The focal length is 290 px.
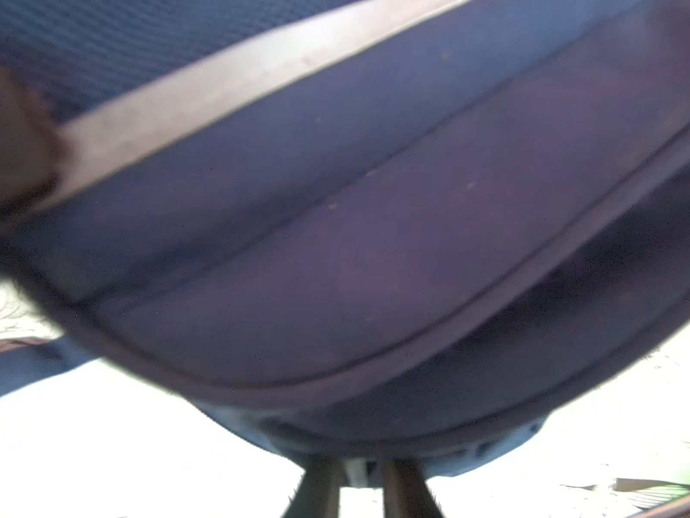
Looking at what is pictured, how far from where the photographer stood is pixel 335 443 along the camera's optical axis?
69 millimetres

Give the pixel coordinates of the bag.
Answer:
(359, 246)

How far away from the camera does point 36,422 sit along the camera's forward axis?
0.182 metres

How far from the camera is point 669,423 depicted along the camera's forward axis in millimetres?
241

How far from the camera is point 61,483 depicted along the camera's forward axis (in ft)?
0.601

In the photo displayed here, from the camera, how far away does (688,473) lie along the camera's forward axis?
0.242 meters

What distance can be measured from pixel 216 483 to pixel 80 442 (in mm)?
82

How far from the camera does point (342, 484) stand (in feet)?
0.277

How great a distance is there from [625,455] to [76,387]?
405 mm

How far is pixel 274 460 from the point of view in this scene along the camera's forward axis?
0.648 ft

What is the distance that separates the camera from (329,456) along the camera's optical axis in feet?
0.231

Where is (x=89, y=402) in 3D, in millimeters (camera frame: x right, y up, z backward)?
(-152, -80, -185)

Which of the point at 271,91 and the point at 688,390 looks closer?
the point at 271,91

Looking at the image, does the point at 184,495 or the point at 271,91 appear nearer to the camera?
the point at 271,91

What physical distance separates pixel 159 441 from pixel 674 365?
40.9 centimetres

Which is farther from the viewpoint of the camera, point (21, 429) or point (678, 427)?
point (678, 427)

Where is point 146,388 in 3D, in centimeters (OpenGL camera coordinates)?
(-12.2, -7.5, -19.0)
